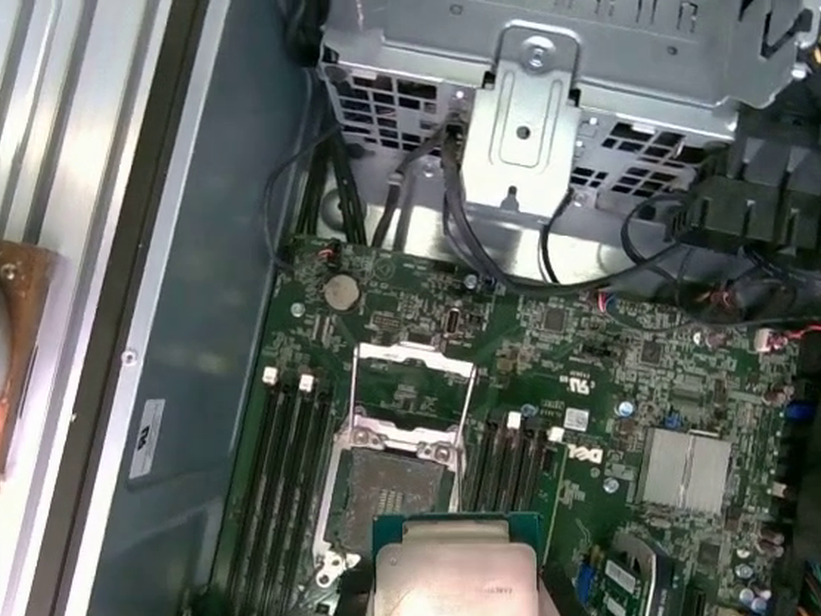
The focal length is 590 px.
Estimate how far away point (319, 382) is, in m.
0.323
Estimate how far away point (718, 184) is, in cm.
26.4
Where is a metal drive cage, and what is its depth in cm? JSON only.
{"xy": [544, 89], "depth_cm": 26.2}
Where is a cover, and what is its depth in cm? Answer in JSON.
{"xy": [413, 354], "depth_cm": 28.7}
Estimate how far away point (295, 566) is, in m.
0.326
